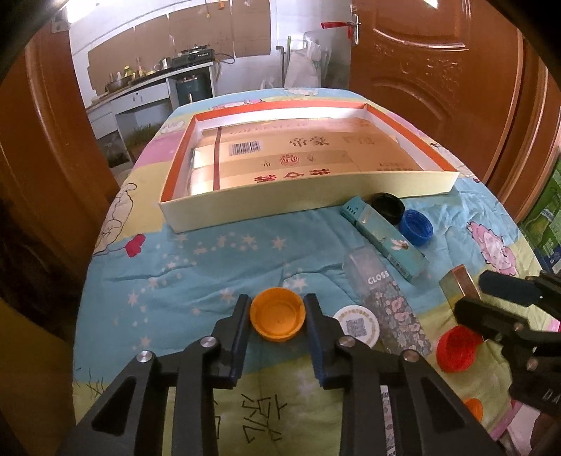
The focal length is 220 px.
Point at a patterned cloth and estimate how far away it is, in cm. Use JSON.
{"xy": [196, 267], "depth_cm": 14.3}
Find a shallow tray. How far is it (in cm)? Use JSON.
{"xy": [298, 205], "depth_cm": 16.9}
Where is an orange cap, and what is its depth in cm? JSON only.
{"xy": [276, 315], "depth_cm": 11.4}
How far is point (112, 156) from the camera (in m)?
1.392
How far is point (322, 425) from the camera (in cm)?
8.1
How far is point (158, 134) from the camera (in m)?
0.325
